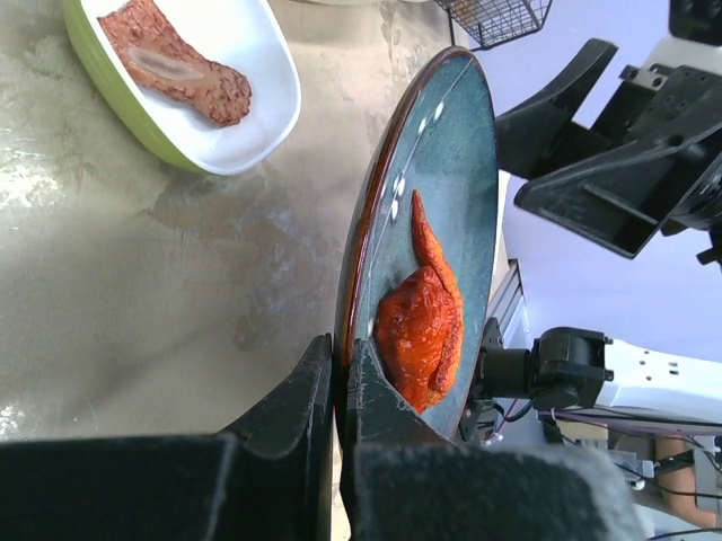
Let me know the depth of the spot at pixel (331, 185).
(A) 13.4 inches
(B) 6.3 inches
(A)
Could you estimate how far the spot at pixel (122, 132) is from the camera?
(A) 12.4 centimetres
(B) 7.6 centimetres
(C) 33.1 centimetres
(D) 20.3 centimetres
(D)
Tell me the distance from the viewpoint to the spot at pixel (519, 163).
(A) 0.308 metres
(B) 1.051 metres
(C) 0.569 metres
(A)
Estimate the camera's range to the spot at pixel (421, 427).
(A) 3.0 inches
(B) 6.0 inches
(A)
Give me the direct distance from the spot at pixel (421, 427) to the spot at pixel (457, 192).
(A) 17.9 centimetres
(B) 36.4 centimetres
(A)
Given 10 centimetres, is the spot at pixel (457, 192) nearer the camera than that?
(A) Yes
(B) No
(B)
